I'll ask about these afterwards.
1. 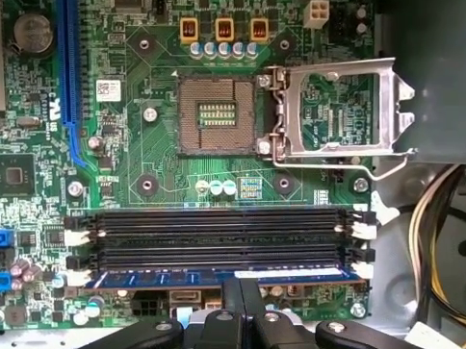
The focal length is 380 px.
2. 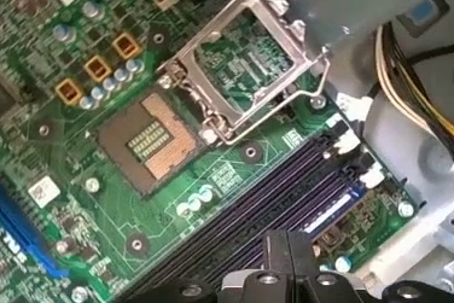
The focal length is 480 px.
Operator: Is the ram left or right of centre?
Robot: right
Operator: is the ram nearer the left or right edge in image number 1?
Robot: left
